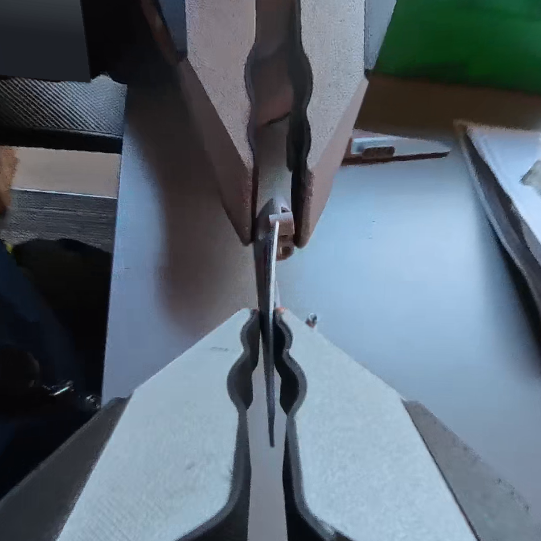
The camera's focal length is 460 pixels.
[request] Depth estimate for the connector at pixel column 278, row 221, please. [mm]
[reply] 164
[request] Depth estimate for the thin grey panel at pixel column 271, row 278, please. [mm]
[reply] 145
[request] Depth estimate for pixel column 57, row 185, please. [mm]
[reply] 1235
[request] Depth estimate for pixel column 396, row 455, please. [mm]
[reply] 78
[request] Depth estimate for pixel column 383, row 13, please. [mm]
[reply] 191
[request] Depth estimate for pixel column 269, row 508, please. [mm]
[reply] 166
